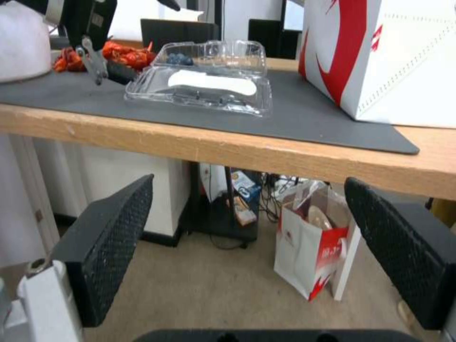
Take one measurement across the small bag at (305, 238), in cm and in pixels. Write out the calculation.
Actual span ≈ 29.5 cm
Edge pixels: (276, 233), (345, 247)
Span in the image = √((345 - 276)² + (247 - 233)²) = 70 px
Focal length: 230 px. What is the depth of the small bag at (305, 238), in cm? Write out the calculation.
Distance = focal length · actual span / span in the image = 230 · 29.5 / 70 = 96.9 cm
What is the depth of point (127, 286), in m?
1.093
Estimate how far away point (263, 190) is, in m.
1.629
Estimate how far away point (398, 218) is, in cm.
8.6
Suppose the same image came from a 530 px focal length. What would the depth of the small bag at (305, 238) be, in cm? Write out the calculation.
Distance = focal length · actual span / span in the image = 530 · 29.5 / 70 = 223.4 cm
